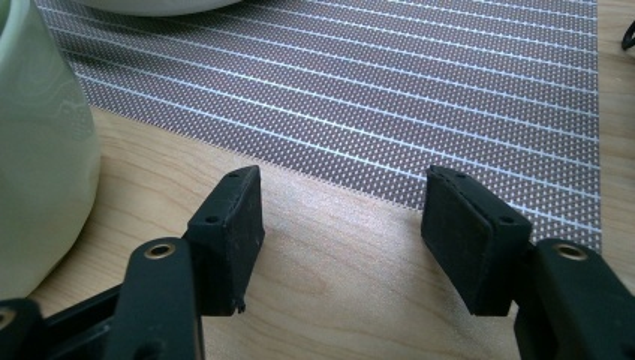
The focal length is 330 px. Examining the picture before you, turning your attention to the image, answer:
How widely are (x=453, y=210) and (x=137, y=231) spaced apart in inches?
4.04

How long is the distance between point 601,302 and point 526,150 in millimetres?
82

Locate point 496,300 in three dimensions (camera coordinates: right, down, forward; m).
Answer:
(0.039, 0.026, 0.071)

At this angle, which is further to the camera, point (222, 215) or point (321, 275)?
point (321, 275)

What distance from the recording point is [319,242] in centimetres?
10.8

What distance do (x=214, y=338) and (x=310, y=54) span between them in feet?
0.407

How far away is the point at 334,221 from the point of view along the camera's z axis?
0.365 ft

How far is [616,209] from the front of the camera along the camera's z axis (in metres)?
0.107

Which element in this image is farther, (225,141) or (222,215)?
(225,141)

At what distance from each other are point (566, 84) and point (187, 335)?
165 mm

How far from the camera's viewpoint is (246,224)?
80 millimetres

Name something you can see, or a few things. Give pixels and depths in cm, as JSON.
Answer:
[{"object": "bowl", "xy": [36, 150], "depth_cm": 7.8}]

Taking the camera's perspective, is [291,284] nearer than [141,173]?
Yes

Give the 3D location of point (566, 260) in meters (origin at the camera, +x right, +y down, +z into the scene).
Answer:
(0.048, 0.015, 0.061)

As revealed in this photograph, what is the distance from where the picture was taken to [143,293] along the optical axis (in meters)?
0.055

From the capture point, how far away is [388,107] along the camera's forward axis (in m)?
0.135

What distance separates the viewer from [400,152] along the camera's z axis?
0.405ft

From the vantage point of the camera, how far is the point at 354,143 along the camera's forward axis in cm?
12.7
